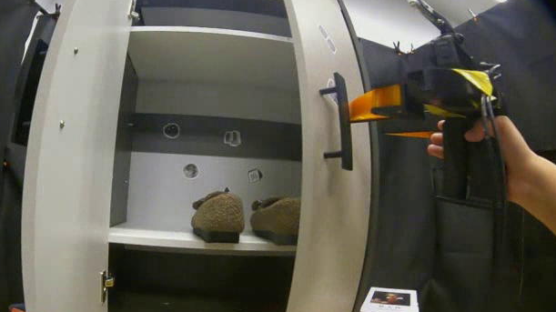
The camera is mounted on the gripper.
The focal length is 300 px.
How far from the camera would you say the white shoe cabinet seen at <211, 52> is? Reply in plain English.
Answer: The camera is 0.598 m from the white shoe cabinet seen at <211, 52>.
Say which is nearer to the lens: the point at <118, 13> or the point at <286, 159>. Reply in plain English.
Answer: The point at <118, 13> sits closer.
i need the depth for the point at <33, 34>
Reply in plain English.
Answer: The camera is 0.821 m from the point at <33, 34>.
